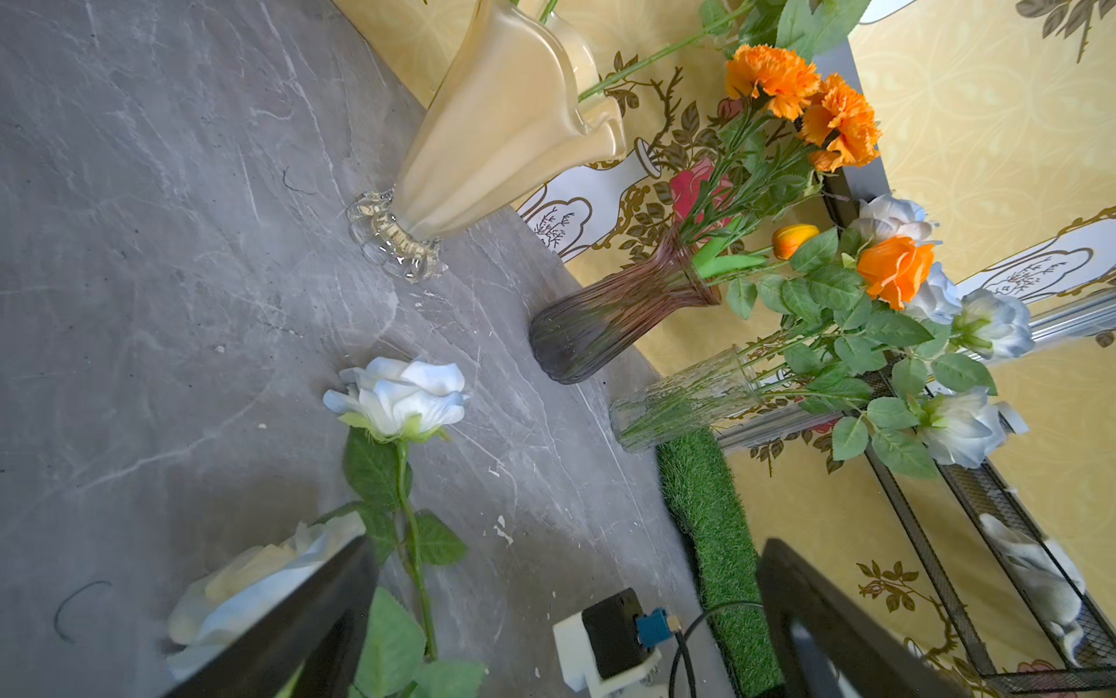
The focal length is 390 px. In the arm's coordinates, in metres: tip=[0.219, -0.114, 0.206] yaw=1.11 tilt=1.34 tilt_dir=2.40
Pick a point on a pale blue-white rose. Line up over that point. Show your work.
Pale blue-white rose: at (404, 398)
Where the gripper would land: (250, 643)
Offset right in the picture ≈ 0.020 m
Offset up in the picture ≈ 0.126 m
Picture right, in the arm's axes = (cos(yaw), sin(yaw)) = (cos(1.11), sin(1.11)) = (0.445, 0.896)
Picture up, in the arm's axes = (-sin(yaw), cos(yaw)) = (-0.896, 0.445)
Move = offset right · picture right + offset up · picture up = 0.020 · (0.445, 0.896) + 0.126 · (-0.896, 0.445) = (-0.104, 0.074) m
Target = tip + move = (0.219, -0.114) + (-0.104, 0.074) = (0.115, -0.040) m
Distance to move = √((-0.104)² + 0.074²) = 0.128 m
Lined up before moving (within 0.02 m)? 0.128 ≥ 0.02, so no
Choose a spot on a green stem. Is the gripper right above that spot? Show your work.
Green stem: at (401, 444)
Where the gripper would land: (250, 643)
Offset right in the picture ≈ 0.042 m
Offset up in the picture ≈ 0.115 m
Picture right, in the arm's axes = (cos(yaw), sin(yaw)) = (cos(1.11), sin(1.11)) = (0.445, 0.896)
Picture up, in the arm's axes = (-sin(yaw), cos(yaw)) = (-0.896, 0.445)
Move = offset right · picture right + offset up · picture up = 0.042 · (0.445, 0.896) + 0.115 · (-0.896, 0.445) = (-0.084, 0.089) m
Target = tip + move = (0.219, -0.114) + (-0.084, 0.089) = (0.135, -0.025) m
Distance to move = √((-0.084)² + 0.089²) = 0.122 m
Lined up (within 0.02 m)? 0.122 ≥ 0.02, so no
